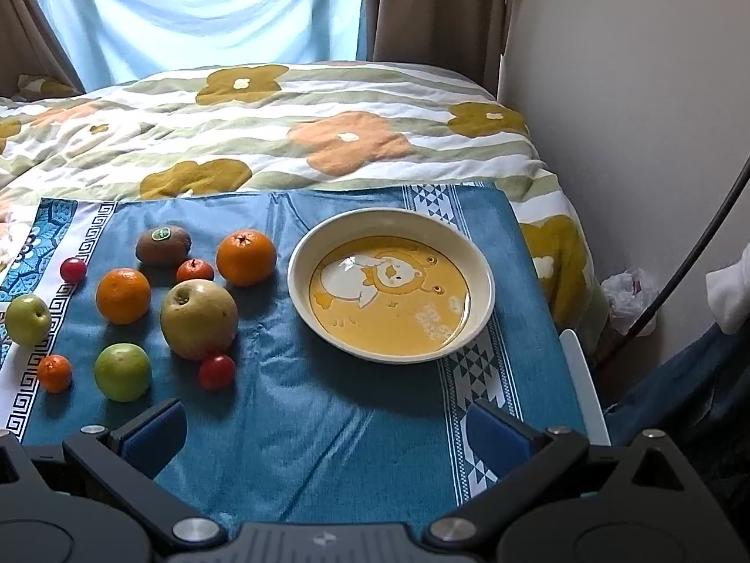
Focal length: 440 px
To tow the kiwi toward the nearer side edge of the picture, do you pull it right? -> No.
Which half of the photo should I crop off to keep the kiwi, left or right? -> Right.
